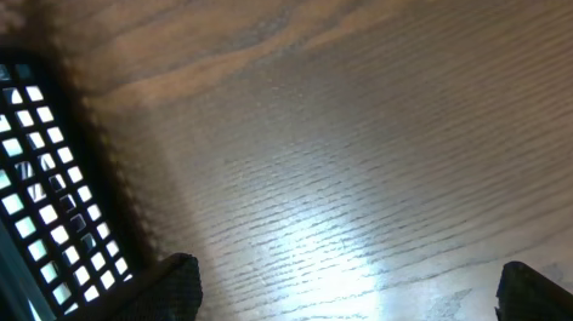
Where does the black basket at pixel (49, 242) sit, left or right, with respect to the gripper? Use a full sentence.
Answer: Horizontally, the black basket at pixel (49, 242) is offset from the gripper to the left.
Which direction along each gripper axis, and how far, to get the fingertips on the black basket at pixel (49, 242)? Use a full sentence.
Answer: The fingertips will meet the black basket at pixel (49, 242) after a gripper-frame move of 14.6 cm left, 5.2 cm down and 8.1 cm forward.
